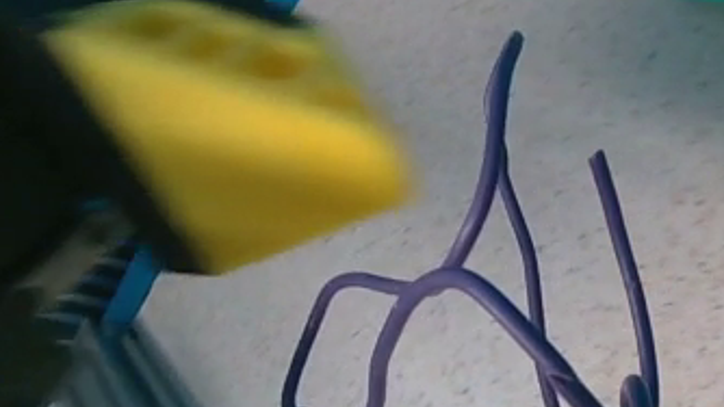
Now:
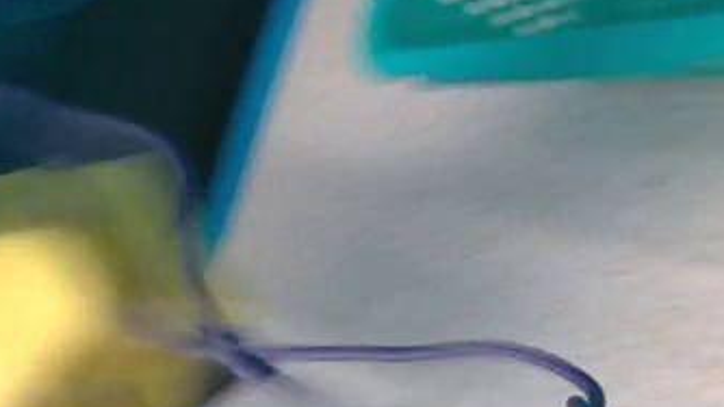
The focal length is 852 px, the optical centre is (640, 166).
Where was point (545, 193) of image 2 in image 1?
[617, 103]
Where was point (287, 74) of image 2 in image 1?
out of view
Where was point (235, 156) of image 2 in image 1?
out of view
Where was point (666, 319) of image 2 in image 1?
out of view
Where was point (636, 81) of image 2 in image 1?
out of view
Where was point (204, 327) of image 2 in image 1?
moved
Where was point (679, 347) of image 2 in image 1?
out of view
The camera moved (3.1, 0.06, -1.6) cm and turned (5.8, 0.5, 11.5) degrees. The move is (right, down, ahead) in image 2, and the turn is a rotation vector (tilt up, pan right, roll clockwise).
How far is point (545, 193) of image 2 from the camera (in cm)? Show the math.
In image 1: (617, 103)
Lens distortion: small
With the camera's turn undone = (617, 103) rotated by (-5.8, -0.5, -11.5) degrees = (606, 195)
Parallax in x = 606 - 545 = 61 px
Pixels from centre = 606 - 640 = -34 px
Depth = (focal length · move right - pixels from centre · move ahead) / parallax = (852 · 3.1 - (-34) · (-1.6)) / 61 = (2641.2 - 54.4) / 61 = 2586.8 / 61 = 42.4 cm
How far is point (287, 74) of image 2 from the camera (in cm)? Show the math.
In image 1: out of view, so can't triangulate
Depth ≈ 69.8 cm
